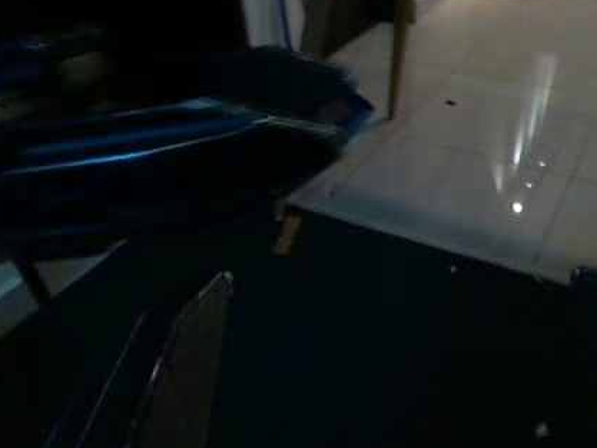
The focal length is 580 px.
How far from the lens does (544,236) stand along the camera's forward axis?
125.5cm

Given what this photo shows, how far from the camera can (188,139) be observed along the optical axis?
135 mm

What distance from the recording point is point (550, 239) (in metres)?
1.244

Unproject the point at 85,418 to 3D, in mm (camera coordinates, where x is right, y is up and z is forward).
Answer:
(-26, -24, 75)

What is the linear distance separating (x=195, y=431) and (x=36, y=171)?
0.075 metres

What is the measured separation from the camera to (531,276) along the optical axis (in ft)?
3.786

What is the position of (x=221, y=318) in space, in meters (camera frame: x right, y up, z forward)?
(-0.014, -0.017, 0.109)

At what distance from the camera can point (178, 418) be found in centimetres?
8.4

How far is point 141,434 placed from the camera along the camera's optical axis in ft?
0.239

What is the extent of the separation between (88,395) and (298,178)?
79 millimetres

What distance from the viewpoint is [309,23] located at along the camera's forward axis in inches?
46.84

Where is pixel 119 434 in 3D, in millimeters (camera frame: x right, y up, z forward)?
(-21, -25, 71)

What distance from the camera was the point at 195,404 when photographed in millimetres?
91

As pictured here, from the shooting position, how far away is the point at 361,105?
0.557 ft
